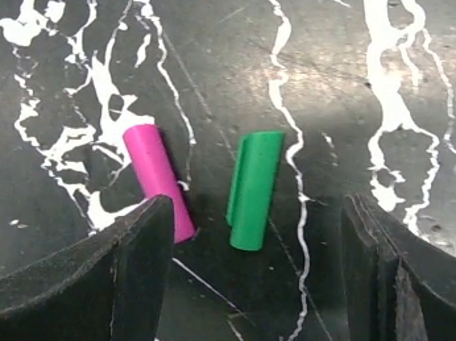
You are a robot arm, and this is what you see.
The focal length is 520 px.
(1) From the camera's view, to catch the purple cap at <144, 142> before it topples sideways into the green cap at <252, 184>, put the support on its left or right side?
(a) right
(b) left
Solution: a
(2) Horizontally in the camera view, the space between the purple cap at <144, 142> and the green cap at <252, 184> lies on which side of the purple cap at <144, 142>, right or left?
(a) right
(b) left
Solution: a
